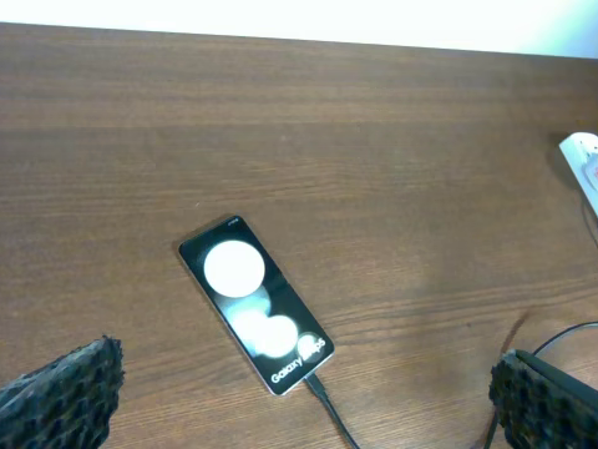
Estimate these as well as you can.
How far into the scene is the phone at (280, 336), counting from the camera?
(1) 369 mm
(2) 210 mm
1
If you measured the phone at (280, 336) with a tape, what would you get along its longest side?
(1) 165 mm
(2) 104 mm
1
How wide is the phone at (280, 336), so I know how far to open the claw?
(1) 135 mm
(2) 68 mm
2
